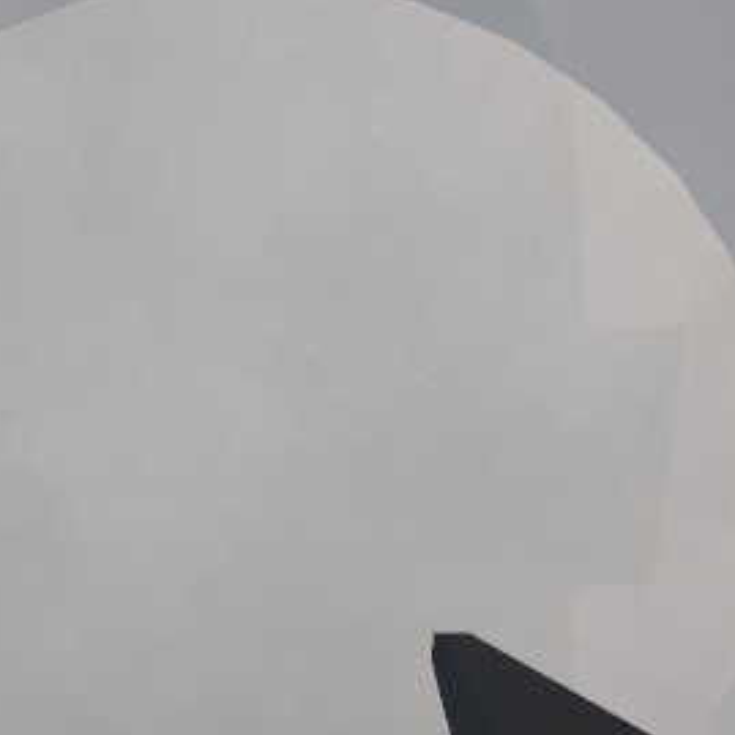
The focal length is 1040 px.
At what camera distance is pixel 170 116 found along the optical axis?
0.128 m

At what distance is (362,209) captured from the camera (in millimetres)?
134

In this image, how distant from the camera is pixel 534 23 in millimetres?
130

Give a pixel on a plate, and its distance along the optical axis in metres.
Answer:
[214,340], 0.136 metres

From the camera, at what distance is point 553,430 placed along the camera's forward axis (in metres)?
0.145

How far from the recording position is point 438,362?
0.462ft

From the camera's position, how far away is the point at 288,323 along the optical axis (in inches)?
5.39

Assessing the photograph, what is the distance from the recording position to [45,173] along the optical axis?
0.420 feet

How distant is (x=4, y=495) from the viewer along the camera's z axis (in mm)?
138

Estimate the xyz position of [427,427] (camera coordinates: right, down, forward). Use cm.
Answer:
(0.8, 0.8, 14.3)
